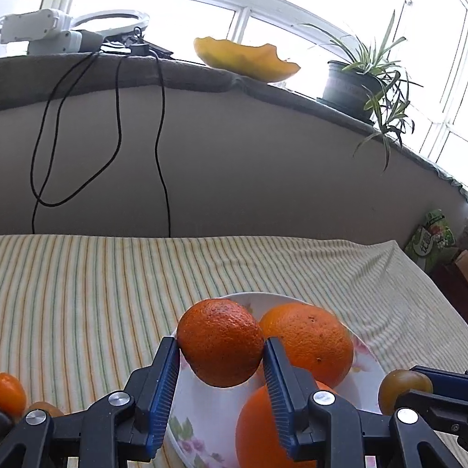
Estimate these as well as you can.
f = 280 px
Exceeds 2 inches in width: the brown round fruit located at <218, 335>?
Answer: no
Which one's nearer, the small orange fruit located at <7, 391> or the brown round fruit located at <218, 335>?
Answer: brown round fruit
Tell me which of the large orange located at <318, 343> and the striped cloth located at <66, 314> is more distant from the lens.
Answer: striped cloth
